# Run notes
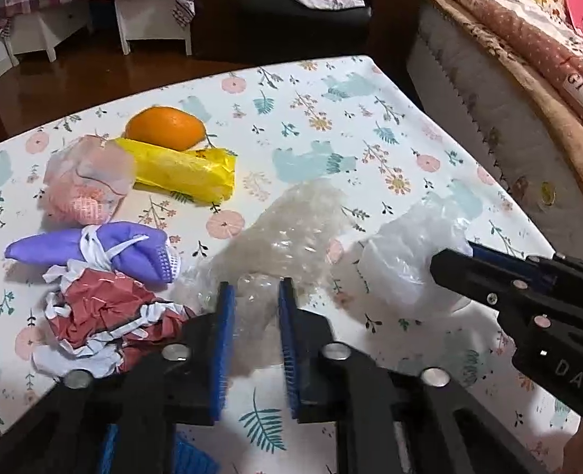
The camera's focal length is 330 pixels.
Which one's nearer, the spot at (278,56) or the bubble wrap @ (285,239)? bubble wrap @ (285,239)
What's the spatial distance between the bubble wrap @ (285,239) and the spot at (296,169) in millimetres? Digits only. 99
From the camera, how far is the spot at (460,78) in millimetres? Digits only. 734
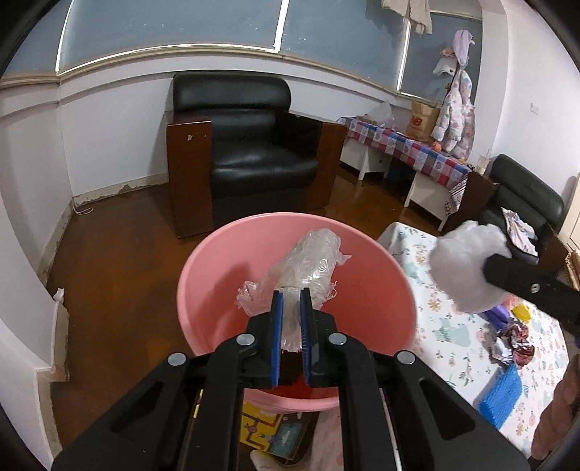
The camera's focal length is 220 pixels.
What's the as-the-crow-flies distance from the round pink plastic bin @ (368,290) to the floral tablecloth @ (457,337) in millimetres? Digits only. 135
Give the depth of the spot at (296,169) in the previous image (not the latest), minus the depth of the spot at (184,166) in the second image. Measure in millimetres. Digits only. -545
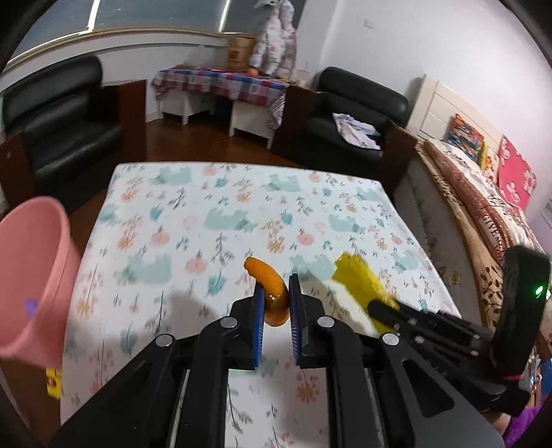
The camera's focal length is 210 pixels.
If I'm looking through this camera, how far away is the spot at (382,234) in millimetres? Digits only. 319
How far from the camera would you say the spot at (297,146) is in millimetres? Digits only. 1383
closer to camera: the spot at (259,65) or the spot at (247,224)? spot at (247,224)
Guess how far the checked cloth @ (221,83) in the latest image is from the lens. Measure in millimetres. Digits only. 1292
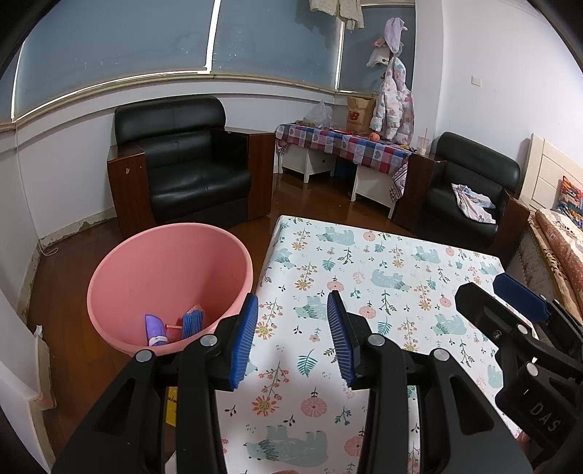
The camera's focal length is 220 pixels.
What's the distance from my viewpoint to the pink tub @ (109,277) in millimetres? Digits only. 233
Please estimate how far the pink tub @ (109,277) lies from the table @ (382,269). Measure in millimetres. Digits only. 411
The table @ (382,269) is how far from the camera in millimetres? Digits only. 334
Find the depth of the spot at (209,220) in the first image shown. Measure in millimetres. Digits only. 193
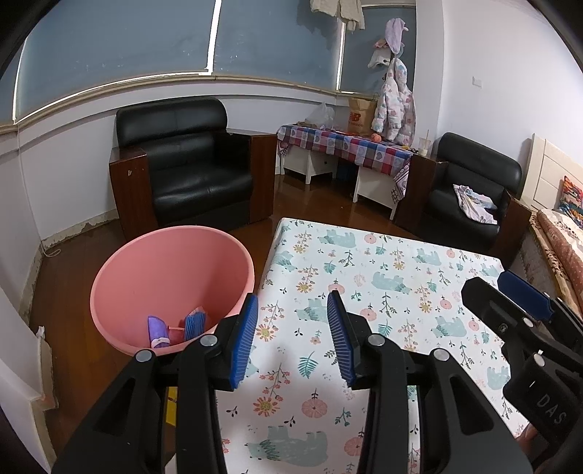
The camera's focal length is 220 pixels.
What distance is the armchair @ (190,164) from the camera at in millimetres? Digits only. 1251
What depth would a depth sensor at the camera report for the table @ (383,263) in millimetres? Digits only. 353
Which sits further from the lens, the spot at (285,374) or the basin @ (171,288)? basin @ (171,288)
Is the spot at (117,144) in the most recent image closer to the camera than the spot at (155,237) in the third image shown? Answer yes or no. no
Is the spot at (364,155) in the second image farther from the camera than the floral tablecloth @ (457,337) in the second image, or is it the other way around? spot at (364,155) in the second image
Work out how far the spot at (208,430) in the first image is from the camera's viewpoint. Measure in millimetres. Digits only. 127
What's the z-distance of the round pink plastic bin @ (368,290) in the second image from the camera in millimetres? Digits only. 249
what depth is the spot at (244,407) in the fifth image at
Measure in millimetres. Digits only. 154
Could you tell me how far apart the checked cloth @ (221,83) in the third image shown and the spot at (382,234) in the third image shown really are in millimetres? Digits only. 1579
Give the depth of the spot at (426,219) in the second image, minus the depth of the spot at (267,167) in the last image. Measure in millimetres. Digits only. 303
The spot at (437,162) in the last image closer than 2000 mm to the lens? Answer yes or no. yes
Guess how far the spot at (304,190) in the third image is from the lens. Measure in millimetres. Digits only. 351
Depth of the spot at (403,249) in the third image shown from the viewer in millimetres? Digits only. 305
